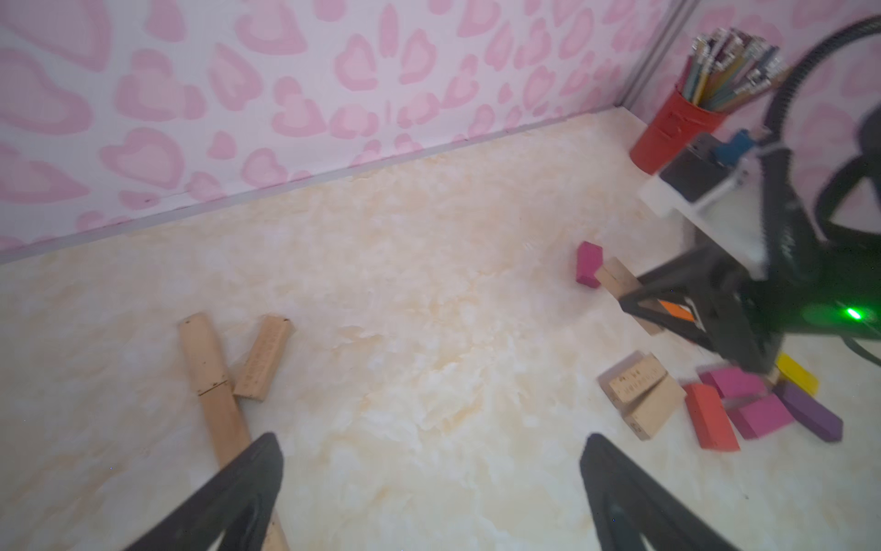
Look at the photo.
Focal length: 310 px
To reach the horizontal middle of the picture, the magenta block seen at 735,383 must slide left.
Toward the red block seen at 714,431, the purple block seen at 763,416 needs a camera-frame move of 66 mm left, 8 mm down and 14 mm back.
